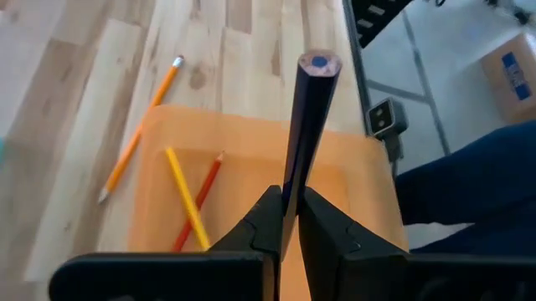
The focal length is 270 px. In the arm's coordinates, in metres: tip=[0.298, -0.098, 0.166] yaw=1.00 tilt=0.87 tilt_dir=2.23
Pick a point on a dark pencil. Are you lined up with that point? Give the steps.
Dark pencil: pixel (306, 125)
Where the gripper would land if lowered vertically: (211, 249)
Gap right in the picture ≈ -0.019 m (as if seen from straight overhead; perspective puts the point's pixel right of the landing spot)
Gap up in the picture ≈ 0.004 m
Picture right, in the arm's axes = (cos(yaw), sin(yaw)) = (cos(1.00), sin(1.00)) = (0.540, 0.841)
Picture up, in the arm's axes = (-sin(yaw), cos(yaw)) = (-0.841, 0.540)
Move = gap right × picture right + gap up × picture up = -0.019 × (0.540, 0.841) + 0.004 × (-0.841, 0.540) = (-0.014, -0.014) m
New position = tip + move = (0.298, -0.098) + (-0.014, -0.014) = (0.284, -0.112) m
Distance to move = √((-0.014)² + (-0.014)²) = 0.01980 m
Lined up (within 0.02 m)? 0.01980 < 0.02, so yes
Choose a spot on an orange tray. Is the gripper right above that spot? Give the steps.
Orange tray: pixel (352, 188)
Where the gripper would land if lowered vertically: (211, 249)
Gap right in the picture ≈ 0.173 m
Gap up in the picture ≈ 0.082 m
Picture right, in the arm's axes = (cos(yaw), sin(yaw)) = (cos(1.00), sin(1.00)) = (0.540, 0.841)
Picture up, in the arm's axes = (-sin(yaw), cos(yaw)) = (-0.841, 0.540)
Move = gap right × picture right + gap up × picture up = 0.173 × (0.540, 0.841) + 0.082 × (-0.841, 0.540) = (0.024, 0.190) m
New position = tip + move = (0.298, -0.098) + (0.024, 0.190) = (0.322, 0.092) m
Distance to move = √(0.024² + 0.190²) = 0.192 m
Lined up (within 0.02 m)? 0.192 ≥ 0.02, so no
